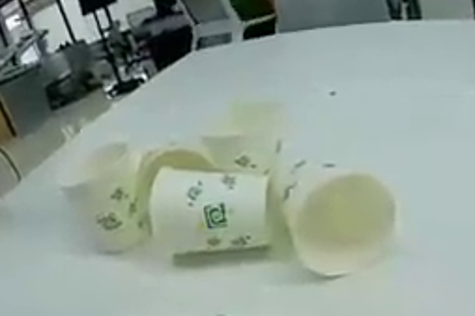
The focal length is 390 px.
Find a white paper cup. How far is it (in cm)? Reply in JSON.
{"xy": [98, 184], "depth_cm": 31.9}
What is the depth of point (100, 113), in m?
3.859
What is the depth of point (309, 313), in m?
0.242
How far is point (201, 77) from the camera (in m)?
0.854
